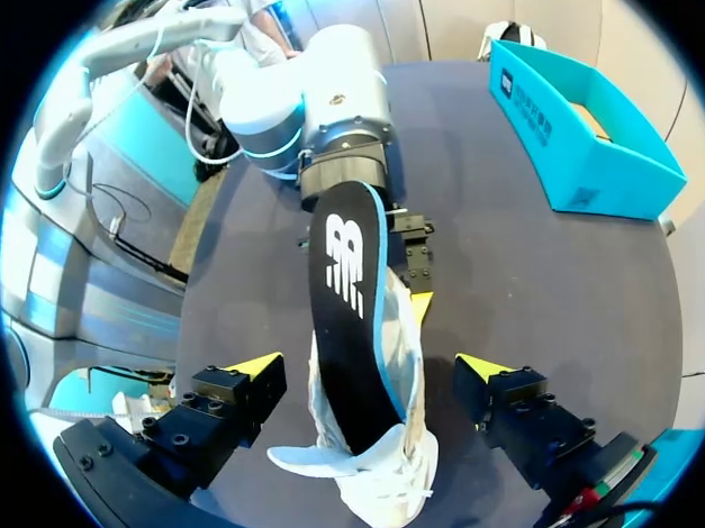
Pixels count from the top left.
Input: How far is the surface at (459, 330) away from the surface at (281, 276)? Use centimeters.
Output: About 24.2 centimetres
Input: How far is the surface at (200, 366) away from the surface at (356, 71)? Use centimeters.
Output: About 47.7 centimetres
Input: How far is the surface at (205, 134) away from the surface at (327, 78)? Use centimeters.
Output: About 272.1 centimetres
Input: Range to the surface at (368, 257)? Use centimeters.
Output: About 12.8 centimetres
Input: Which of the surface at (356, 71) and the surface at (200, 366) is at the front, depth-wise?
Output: The surface at (356, 71)
